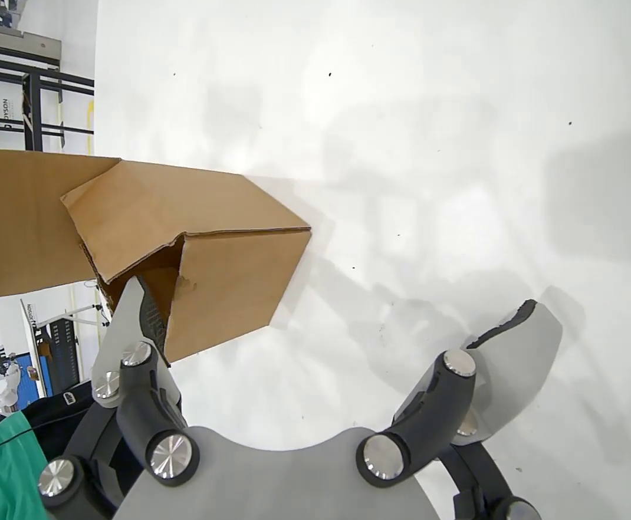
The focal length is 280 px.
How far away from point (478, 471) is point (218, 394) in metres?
0.247

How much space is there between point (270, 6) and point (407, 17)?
9.5 centimetres

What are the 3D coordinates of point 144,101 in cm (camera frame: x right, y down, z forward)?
(-18.2, -16.7, 28.6)

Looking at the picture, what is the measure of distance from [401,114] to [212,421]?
312 millimetres

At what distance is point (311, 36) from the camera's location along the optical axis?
15.0cm

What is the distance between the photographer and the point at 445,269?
12.2 centimetres

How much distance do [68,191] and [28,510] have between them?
2.890ft

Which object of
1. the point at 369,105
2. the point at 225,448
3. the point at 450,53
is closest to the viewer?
the point at 225,448

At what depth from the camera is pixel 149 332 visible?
0.309ft

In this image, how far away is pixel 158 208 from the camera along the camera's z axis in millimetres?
121

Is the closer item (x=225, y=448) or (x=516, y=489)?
(x=225, y=448)

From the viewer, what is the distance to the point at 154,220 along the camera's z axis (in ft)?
0.383

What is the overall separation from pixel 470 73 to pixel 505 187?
4.5 cm

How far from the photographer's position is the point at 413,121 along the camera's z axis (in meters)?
0.123

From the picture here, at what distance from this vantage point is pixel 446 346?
0.125 meters

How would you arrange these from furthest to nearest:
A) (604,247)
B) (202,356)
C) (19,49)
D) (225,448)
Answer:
(19,49)
(202,356)
(604,247)
(225,448)

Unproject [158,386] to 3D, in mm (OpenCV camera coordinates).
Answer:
(-43, 35, 74)

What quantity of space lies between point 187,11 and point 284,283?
9.36 inches

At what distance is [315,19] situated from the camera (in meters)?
0.147

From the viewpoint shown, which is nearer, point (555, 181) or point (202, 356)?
point (555, 181)

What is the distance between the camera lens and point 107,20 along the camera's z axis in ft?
1.080

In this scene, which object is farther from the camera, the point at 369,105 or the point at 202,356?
the point at 202,356

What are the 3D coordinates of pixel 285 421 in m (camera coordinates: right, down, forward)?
(-0.023, 0.120, 0.204)
